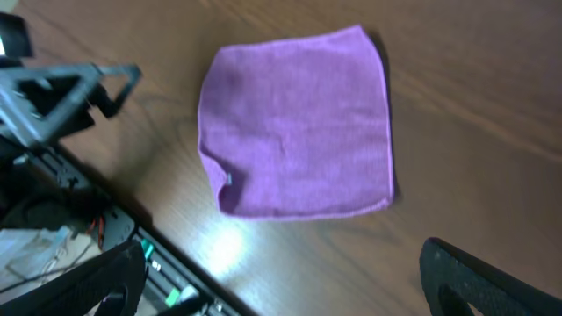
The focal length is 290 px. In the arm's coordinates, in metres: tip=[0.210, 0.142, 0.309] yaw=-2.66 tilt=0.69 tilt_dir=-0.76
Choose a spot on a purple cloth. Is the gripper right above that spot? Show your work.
Purple cloth: pixel (295, 152)
Going straight down, the gripper lands at: (338, 230)
Error right in the image ≈ -0.059 m
Error up in the image ≈ 0.114 m
Image right, in the arm's axes = (cos(yaw), sin(yaw)) = (cos(-2.66), sin(-2.66)) = (-0.886, -0.463)
Image up, in the arm's axes = (-sin(yaw), cos(yaw)) = (0.463, -0.886)
Move = error right · image right + error up · image up = -0.059 · (-0.886, -0.463) + 0.114 · (0.463, -0.886) = (0.105, -0.074) m
Goal = tip + move = (0.210, 0.142) + (0.105, -0.074) = (0.315, 0.068) m
Length of the move = √(0.105² + (-0.074)²) = 0.128 m
Lined up (within 0.02 m)? 0.128 ≥ 0.02, so no
